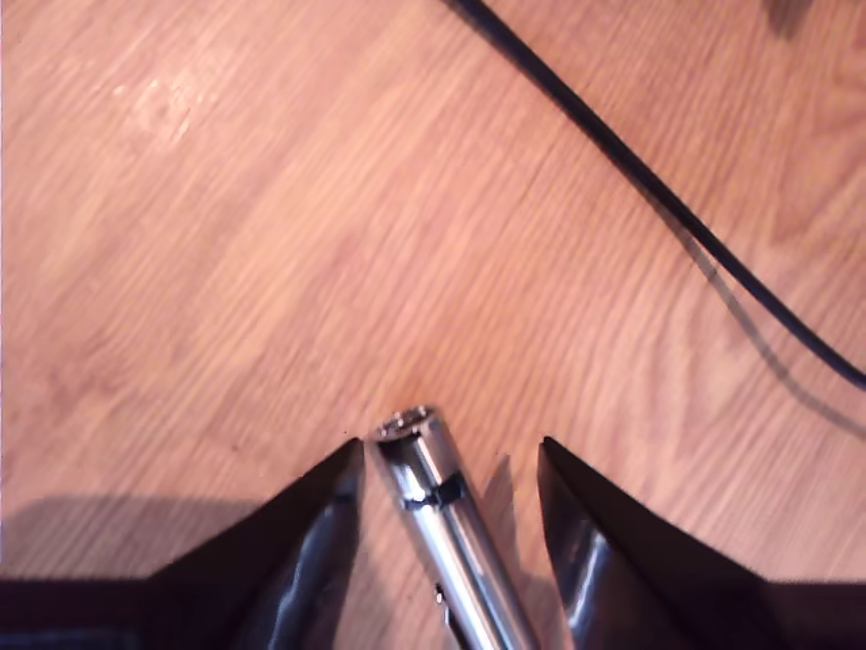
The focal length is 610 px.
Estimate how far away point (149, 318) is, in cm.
12.7
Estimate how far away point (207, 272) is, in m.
0.131
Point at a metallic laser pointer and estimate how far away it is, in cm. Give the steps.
Position in the image: (413, 446)
Opposite edges: (420, 550), (483, 523)
Apparent size = √((483 − 420)² + (550 − 523)²) = 69 px
Real size ≈ 1.6 cm
Distance = focal length × real size / apparent size = 610 × 1.6 / 69 = 14.1 cm
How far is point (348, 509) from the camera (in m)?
0.113
